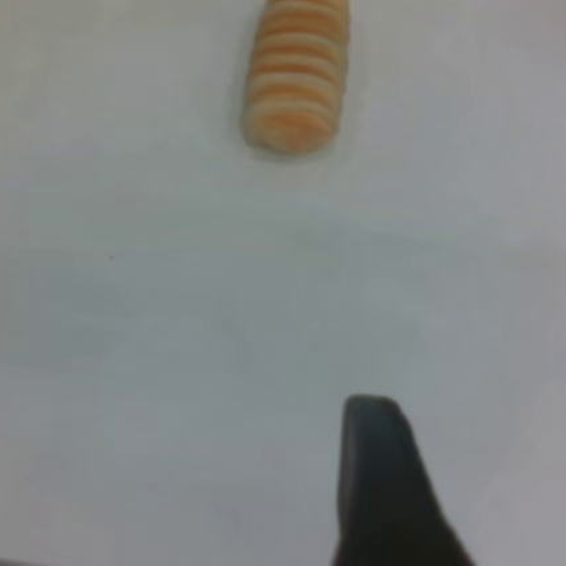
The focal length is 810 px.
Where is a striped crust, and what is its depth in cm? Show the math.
Position in the image: (299, 59)
Opposite edges: (252, 55), (345, 71)
Apparent size = √((345 − 252)² + (71 − 55)²) = 94 px
Actual size ≈ 6.1 cm
Depth = focal length × actual size / apparent size = 810 × 6.1 / 94 = 52.6 cm
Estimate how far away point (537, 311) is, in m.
0.477
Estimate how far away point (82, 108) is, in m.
0.537
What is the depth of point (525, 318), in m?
0.475
